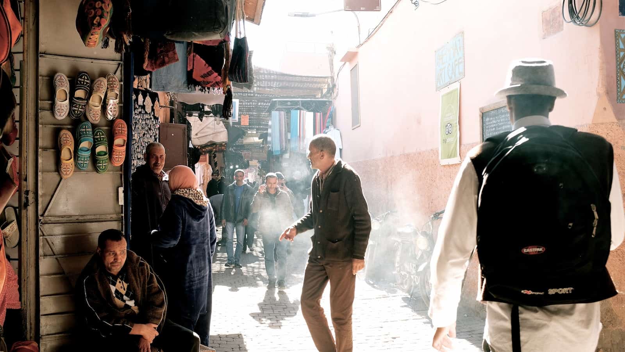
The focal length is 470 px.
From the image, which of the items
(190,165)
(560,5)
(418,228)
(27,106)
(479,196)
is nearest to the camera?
(479,196)

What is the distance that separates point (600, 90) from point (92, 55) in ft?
16.0

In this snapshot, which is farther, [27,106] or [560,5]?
[560,5]

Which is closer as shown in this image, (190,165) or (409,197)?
(409,197)

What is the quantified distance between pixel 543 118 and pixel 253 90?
1970cm

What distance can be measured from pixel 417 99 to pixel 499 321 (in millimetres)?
7874

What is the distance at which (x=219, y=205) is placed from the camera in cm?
1168

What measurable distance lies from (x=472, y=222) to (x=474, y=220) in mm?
14

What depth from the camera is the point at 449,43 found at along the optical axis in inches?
311

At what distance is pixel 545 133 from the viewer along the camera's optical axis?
2.01 metres

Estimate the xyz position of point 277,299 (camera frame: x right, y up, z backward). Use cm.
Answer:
(-55, -195, -752)

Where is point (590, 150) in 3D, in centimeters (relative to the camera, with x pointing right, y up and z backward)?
(119, 11, -204)

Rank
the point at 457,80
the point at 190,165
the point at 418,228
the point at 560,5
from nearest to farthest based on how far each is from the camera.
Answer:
the point at 560,5 < the point at 457,80 < the point at 418,228 < the point at 190,165

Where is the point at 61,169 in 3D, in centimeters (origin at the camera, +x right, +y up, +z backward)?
(-220, 6, -415)

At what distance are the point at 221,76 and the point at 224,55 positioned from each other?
475 millimetres

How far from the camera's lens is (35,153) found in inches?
160

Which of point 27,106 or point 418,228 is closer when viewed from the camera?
point 27,106

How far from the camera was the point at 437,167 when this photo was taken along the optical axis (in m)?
8.10

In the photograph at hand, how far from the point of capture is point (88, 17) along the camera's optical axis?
336 cm

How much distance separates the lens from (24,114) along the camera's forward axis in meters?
3.93

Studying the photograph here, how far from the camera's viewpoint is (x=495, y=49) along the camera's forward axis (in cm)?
654

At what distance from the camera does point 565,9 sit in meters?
5.09

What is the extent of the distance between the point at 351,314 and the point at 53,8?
381cm
